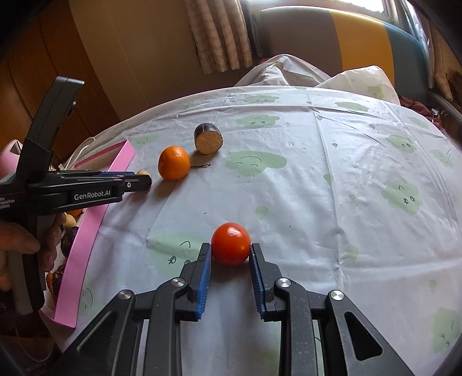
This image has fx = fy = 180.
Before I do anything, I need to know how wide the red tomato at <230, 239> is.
approximately 2.6cm
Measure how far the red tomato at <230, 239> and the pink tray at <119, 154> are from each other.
approximately 23.4cm
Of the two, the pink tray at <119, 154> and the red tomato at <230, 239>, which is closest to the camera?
the red tomato
